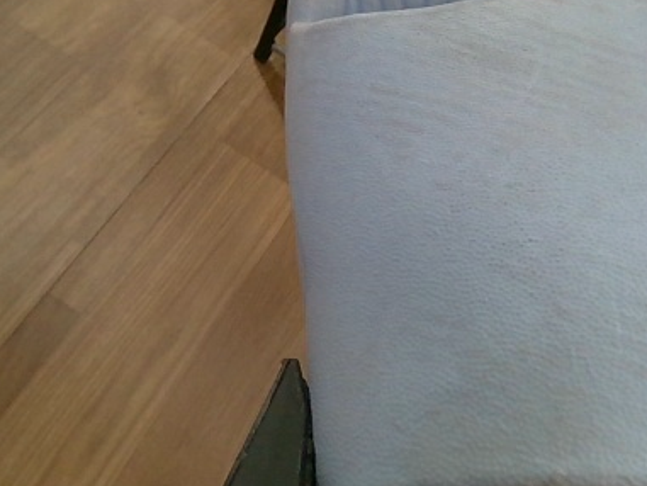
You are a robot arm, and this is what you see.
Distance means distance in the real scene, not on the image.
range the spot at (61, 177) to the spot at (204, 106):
178 mm.
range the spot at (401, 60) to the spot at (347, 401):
49 mm.
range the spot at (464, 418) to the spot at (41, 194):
623 mm.
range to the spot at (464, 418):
68 mm.
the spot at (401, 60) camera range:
96 mm.
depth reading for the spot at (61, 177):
635 mm.
